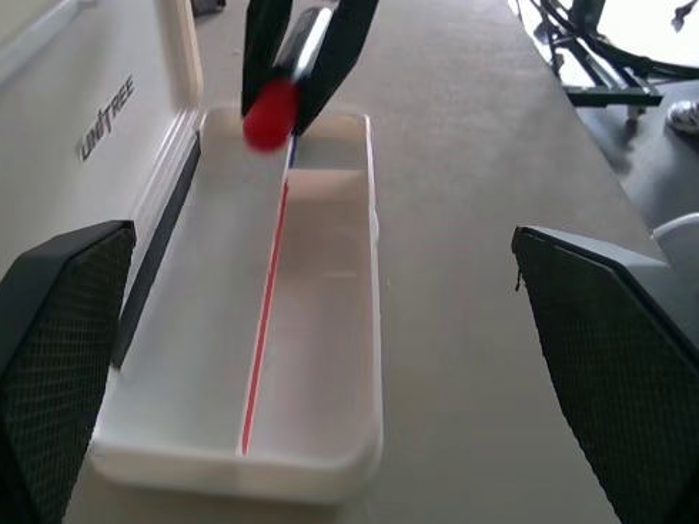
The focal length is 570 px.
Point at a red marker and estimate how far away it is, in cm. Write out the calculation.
Position in the image: (276, 113)
Endpoints: (255, 150), (289, 81)
Span in the image = sqrt((289 - 255)**2 + (150 - 81)**2) = 77 px
Actual span ~ 2.9 cm
Distance = focal length * actual span / span in the image = 570 * 2.9 / 77 = 21.5 cm
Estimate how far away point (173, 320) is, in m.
0.20
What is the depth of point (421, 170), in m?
0.28
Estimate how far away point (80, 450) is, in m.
0.08
